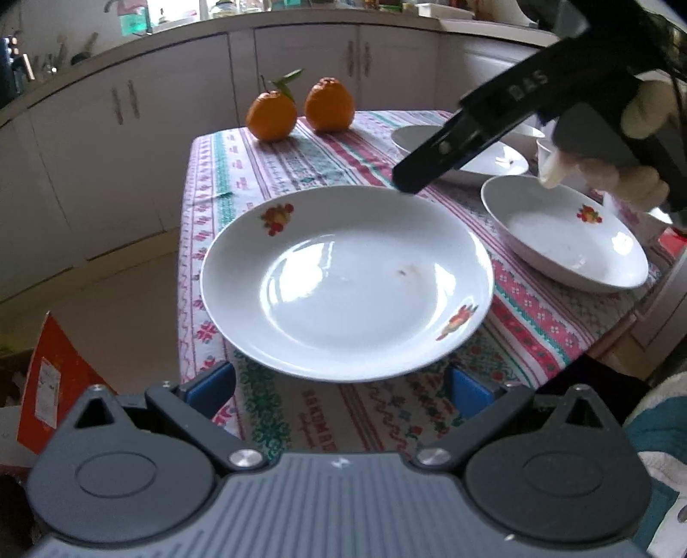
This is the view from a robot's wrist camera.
Query: Under 11 in from the camera, the point at [323, 402]? Reply YES or NO.
Result: YES
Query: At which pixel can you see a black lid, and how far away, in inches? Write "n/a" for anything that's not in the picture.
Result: n/a
Query: Of the point at [404, 99] and the point at [234, 401], which lies nearer to the camera? Answer in a sentence.
Result: Looking at the point at [404, 99] and the point at [234, 401], what sits nearer the lens is the point at [234, 401].
Query: camera distance: the point at [295, 55] less than the patterned tablecloth at [241, 172]? Reply YES or NO. Write "n/a" for anything that's not in the picture.
Result: NO
